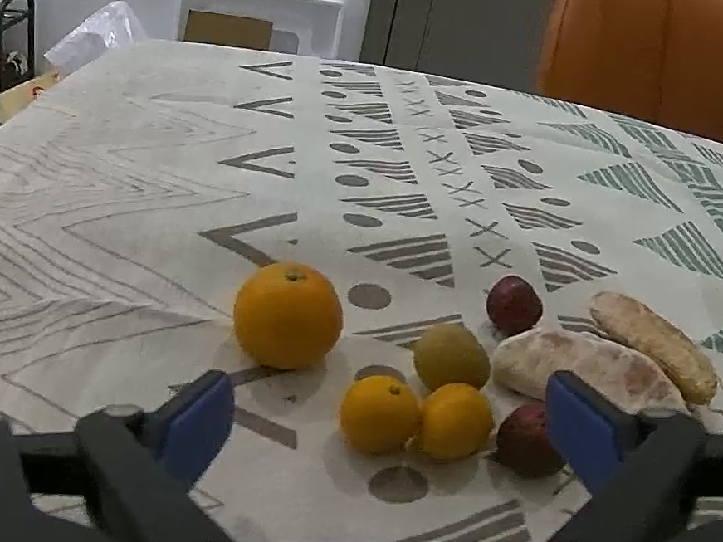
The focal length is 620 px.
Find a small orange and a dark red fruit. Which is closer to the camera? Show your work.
Small orange: at (285, 310), depth ≈ 20.1 cm
Dark red fruit: at (511, 303), depth ≈ 24.7 cm
Compare the depths: 20.1 < 24.7
Closer: small orange
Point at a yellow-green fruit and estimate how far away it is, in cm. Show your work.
Pixel: (446, 355)
Endpoints: (413, 358), (486, 354)
Size in the image = √((486 − 413)² + (358 − 354)²) = 73 px
Real size ≈ 2.6 cm
Distance = focal length × real size / size in the image = 620 × 2.6 / 73 = 22.1 cm
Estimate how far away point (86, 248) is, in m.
0.237
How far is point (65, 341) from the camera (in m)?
0.194
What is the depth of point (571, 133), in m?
0.467
